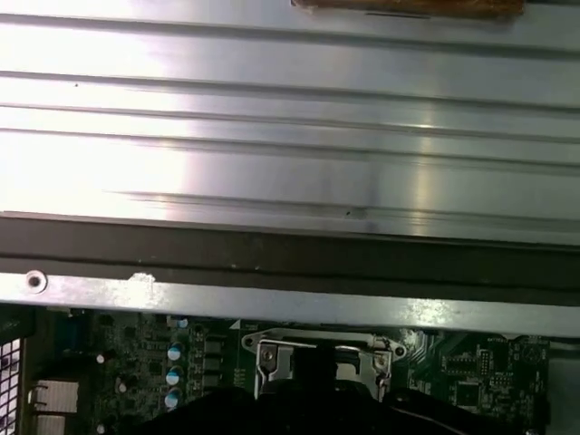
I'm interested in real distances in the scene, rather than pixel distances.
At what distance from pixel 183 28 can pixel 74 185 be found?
0.423ft

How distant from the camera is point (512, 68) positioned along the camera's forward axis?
24.4 centimetres

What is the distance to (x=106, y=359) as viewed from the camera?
0.217m

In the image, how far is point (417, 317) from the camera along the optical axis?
0.076 m

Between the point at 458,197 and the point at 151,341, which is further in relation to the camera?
the point at 458,197

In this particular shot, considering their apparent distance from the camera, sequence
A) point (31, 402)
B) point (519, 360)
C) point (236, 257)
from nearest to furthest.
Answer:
point (236, 257)
point (31, 402)
point (519, 360)

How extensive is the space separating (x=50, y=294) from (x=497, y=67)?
0.285m

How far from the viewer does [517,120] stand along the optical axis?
0.810 feet

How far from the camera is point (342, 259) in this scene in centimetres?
7.5

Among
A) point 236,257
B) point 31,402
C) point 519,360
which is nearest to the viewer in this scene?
point 236,257

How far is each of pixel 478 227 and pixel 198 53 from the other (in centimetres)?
22.6

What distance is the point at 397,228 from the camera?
0.253 m

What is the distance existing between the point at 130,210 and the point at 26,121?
0.296 ft

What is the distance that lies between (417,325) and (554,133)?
24.7cm

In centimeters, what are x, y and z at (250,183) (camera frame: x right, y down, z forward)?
(-2.7, -2.7, 25.3)

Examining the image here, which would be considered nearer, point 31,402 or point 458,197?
point 31,402

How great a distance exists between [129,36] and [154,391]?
234 mm

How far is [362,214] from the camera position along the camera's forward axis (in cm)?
25.5

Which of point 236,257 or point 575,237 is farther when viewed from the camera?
point 575,237

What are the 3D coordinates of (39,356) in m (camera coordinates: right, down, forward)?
(-0.141, 0.076, 0.201)

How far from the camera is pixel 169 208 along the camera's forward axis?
25.1 cm

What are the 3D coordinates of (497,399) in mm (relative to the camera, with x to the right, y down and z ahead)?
(134, 113, 227)

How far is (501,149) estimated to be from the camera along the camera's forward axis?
24.9 cm
